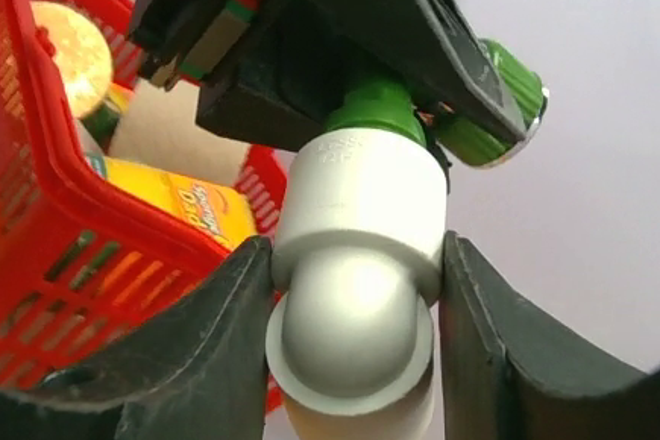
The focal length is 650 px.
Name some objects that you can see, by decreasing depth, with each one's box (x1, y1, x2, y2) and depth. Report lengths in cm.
1. beige round container: [30, 2, 114, 120]; 56.0 cm
2. yellow box: [88, 156, 256, 250]; 42.8 cm

